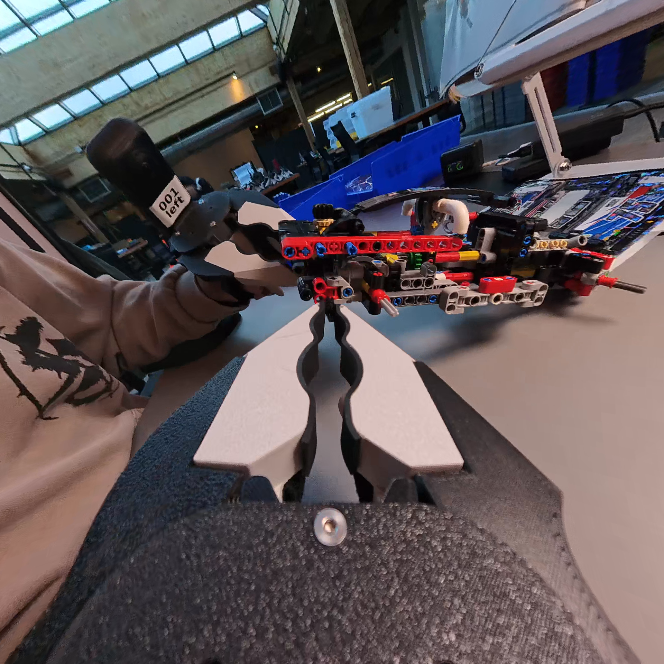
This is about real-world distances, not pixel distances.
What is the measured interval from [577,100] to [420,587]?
550.9 cm

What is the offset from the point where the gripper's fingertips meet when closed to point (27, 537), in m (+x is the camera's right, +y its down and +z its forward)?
(-0.223, 0.165, 0.052)

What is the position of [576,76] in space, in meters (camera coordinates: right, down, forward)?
(2.988, -3.128, 3.407)

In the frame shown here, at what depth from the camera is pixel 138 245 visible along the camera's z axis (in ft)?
13.357

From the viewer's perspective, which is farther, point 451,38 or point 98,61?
point 98,61

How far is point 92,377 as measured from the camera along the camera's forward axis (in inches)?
12.28

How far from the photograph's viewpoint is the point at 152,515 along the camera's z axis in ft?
0.178

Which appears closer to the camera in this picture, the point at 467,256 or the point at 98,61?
the point at 467,256

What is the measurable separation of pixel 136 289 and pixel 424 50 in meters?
6.848

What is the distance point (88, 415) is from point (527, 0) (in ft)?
1.930

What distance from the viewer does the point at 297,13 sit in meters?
4.778

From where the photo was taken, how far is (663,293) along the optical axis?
0.189 metres

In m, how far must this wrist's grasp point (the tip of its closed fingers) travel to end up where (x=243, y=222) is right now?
0.148

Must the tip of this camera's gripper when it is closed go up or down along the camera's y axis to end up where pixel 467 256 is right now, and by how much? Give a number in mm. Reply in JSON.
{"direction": "up", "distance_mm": 35}

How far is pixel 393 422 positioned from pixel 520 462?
0.096 feet

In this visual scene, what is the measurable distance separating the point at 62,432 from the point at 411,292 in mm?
337

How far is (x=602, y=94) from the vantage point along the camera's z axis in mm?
3309

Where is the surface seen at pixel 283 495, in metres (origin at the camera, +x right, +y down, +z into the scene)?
(-0.032, 0.107, 0.183)

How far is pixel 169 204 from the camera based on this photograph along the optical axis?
10.11 inches

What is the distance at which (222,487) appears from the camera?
0.194 feet

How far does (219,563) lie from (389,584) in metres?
0.027

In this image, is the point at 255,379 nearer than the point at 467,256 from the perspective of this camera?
Yes

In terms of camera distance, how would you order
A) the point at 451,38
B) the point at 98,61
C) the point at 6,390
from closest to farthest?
the point at 6,390
the point at 451,38
the point at 98,61

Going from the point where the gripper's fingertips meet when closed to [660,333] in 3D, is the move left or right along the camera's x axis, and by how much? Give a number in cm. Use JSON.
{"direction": "right", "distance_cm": 19.8}

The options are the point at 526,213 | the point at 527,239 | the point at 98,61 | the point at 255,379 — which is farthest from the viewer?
the point at 98,61

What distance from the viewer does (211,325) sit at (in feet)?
1.250

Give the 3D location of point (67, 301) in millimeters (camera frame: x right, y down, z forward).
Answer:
(-333, -39, 351)
